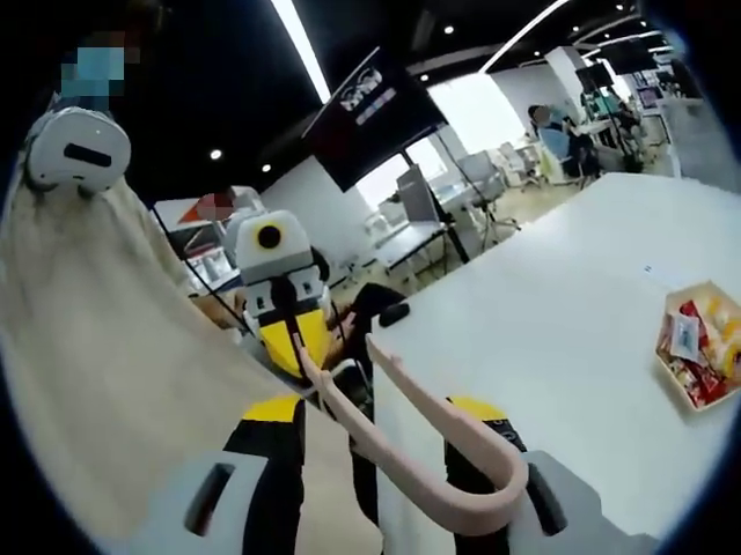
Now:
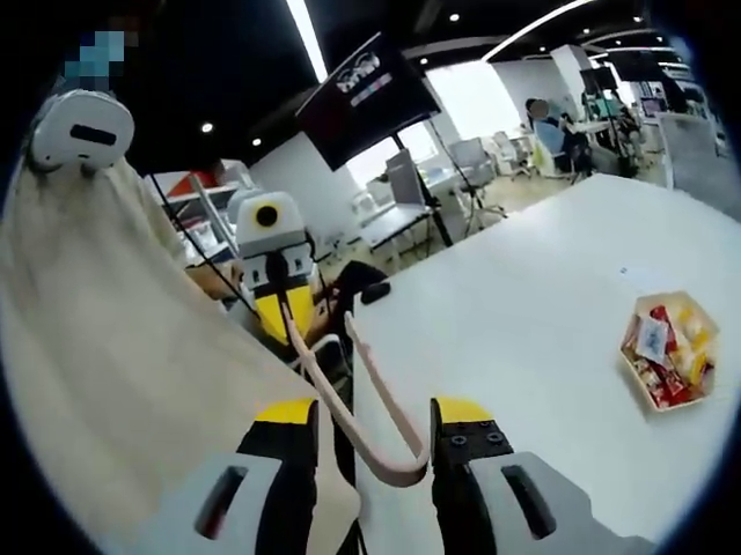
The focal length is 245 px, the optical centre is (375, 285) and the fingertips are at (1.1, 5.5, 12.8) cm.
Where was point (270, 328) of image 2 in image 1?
[279, 359]
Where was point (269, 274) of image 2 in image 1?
[275, 300]
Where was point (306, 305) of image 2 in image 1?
[319, 331]
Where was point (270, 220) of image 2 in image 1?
[273, 241]
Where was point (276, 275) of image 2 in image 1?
[283, 301]
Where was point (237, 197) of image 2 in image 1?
[238, 218]
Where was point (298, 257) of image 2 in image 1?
[306, 280]
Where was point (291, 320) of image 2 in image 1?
[302, 348]
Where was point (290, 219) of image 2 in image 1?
[294, 239]
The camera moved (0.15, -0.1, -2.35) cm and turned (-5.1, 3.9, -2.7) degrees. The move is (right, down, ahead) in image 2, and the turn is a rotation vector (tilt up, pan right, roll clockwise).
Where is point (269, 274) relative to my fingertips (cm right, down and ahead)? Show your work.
In image 1: (275, 300)
Lens distortion: too large to triangulate
Estimated depth ≈ 23.4 cm
Right of the camera ≈ -10.9 cm
Down from the camera ≈ -1.2 cm
From the fingertips = (right, down, depth) - fingertips = (-10.9, -1.2, 23.4) - (1.1, 5.5, 12.8) = (-12.0, -6.7, 10.6) cm
Between the fingers? no
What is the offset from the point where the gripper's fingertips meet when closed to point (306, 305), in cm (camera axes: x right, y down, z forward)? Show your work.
In image 1: (319, 331)
Lens distortion: small
Corrected for the turn = (319, 331) rotated by (5.1, -3.9, 2.7) degrees = (300, 306)
Disparity in x = 300 - 306 = -6 px, too small to triangulate
Estimated depth ≈ 18.9 cm
Right of the camera ≈ -5.5 cm
Down from the camera ≈ 1.6 cm
From the fingertips = (right, down, depth) - fingertips = (-5.5, 1.6, 18.9) - (1.1, 5.5, 12.8) = (-6.6, -3.9, 6.1) cm
Between the fingers? no
